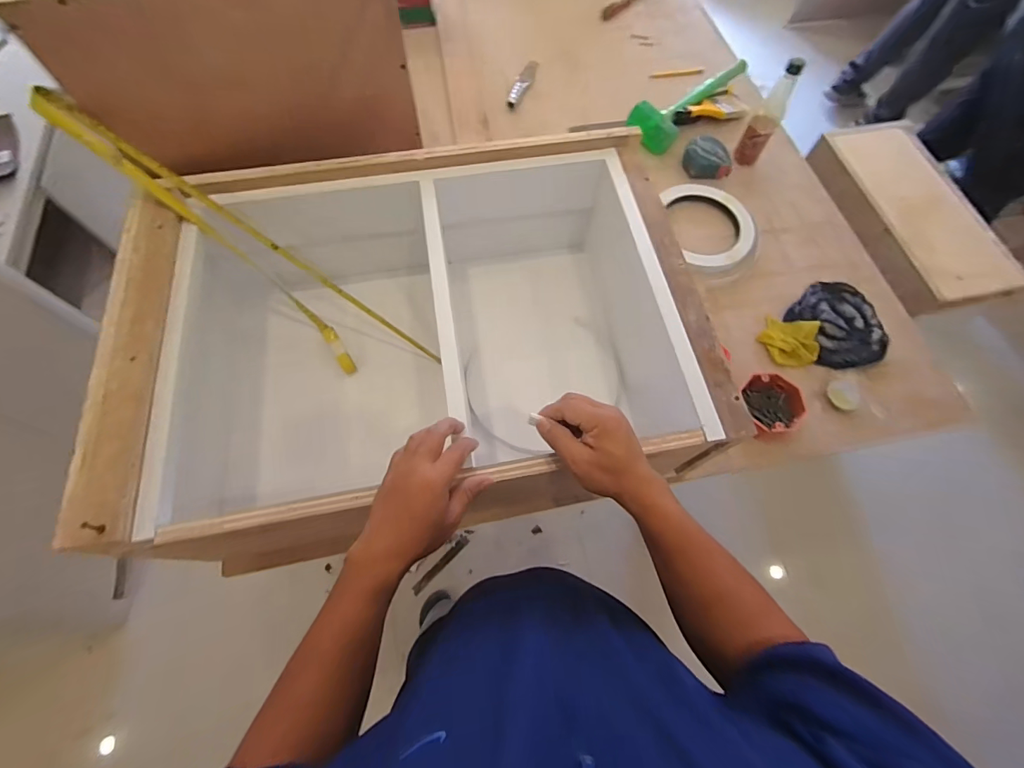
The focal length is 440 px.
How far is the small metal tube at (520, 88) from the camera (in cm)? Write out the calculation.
Edges: (537, 62), (507, 107)
Actual size: about 12.9 cm
Size in pixels = sqrt((537 - 507)^2 + (107 - 62)^2) = 54 px
Depth = focal length * actual size / size in pixels = 440 * 12.9 / 54 = 105.1 cm
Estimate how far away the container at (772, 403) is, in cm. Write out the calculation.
Edges: (741, 397), (803, 398)
Actual size: about 9.9 cm
Size in pixels = sqrt((803 - 741)^2 + (398 - 397)^2) = 62 px
Depth = focal length * actual size / size in pixels = 440 * 9.9 / 62 = 70.3 cm
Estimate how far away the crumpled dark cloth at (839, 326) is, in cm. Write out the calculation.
Edges: (809, 285), (871, 365)
Actual size: about 17.8 cm
Size in pixels = sqrt((871 - 809)^2 + (365 - 285)^2) = 101 px
Depth = focal length * actual size / size in pixels = 440 * 17.8 / 101 = 77.5 cm
